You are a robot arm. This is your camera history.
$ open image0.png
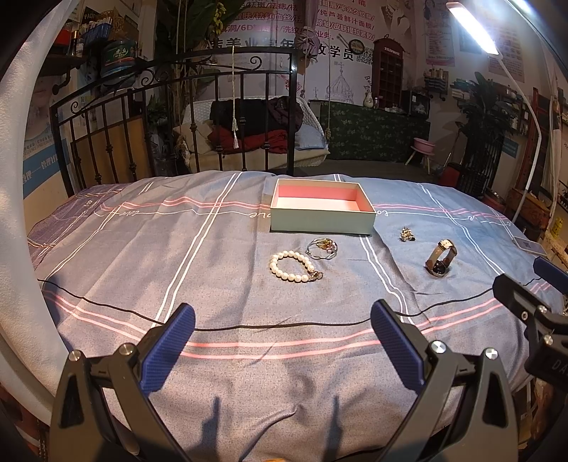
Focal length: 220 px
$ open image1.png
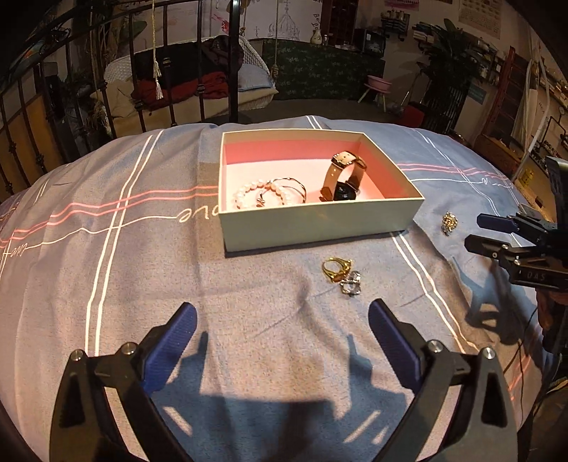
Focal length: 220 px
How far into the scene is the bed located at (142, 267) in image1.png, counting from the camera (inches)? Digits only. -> 6.6
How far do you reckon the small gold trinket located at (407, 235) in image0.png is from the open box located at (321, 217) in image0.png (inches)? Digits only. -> 7.2
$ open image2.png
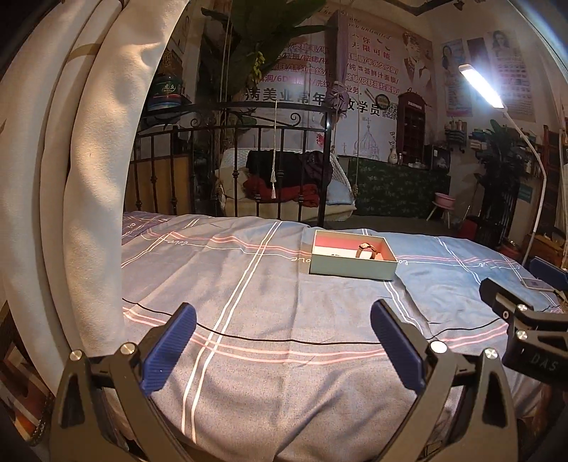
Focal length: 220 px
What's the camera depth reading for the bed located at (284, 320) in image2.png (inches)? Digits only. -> 12.9
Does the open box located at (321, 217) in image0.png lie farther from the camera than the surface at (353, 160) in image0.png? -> No
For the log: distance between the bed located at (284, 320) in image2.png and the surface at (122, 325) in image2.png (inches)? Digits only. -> 9.3
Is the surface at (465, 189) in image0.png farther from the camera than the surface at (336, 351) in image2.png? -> Yes
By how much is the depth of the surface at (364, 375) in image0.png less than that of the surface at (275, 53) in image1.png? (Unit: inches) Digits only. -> 56.5
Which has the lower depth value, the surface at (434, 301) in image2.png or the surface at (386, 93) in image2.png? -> surface at (434, 301) in image2.png
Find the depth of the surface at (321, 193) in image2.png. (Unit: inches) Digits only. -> 45.3
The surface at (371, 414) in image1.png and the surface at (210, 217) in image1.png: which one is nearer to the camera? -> surface at (371, 414) in image1.png
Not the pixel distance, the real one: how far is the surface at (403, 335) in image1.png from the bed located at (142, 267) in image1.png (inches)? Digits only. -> 8.0
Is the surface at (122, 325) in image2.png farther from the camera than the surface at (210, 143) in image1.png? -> No
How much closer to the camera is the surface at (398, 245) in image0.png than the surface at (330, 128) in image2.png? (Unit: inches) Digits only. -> 25.5
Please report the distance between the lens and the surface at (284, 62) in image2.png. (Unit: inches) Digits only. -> 86.3
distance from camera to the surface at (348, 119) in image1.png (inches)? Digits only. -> 72.2
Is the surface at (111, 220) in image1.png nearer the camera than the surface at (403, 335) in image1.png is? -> No
